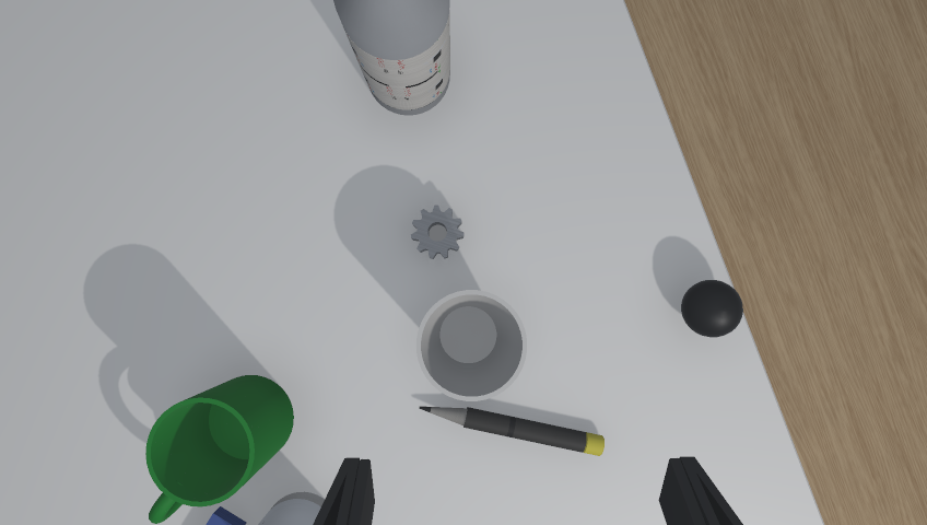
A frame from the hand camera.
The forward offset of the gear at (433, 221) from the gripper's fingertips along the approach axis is 32.9 cm.
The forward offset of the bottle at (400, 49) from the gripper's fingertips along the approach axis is 28.3 cm.
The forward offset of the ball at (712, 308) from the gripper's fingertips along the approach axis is 27.9 cm.
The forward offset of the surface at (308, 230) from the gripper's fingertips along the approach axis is 34.3 cm.
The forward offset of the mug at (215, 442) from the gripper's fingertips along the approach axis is 25.2 cm.
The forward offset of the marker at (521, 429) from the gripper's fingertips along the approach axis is 25.1 cm.
